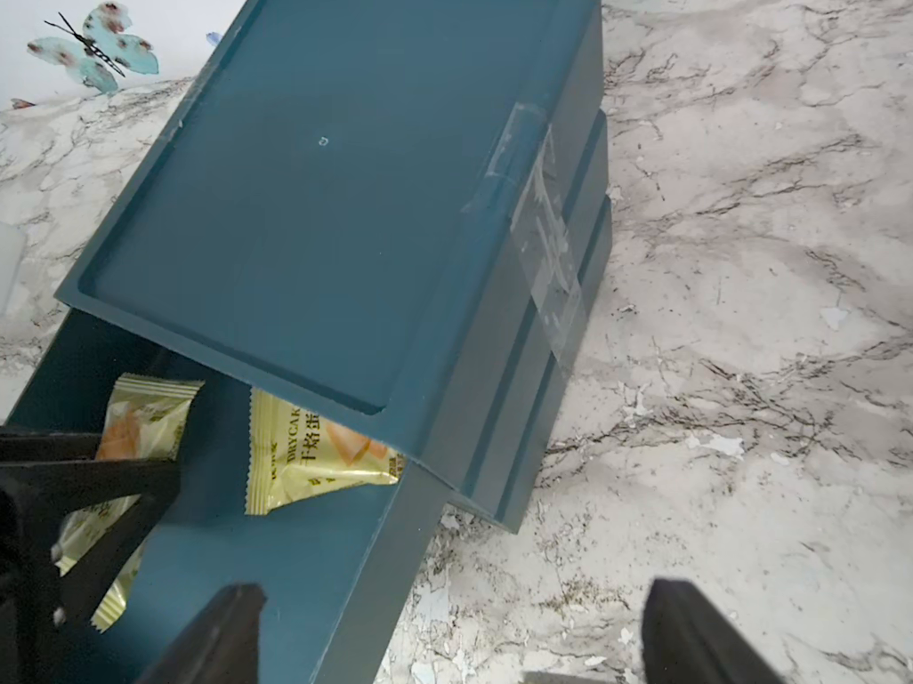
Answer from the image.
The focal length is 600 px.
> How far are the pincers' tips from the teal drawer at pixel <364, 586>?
about 11.7 cm
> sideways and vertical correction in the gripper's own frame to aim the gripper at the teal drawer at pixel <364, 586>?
2.6 cm left / 8.7 cm down
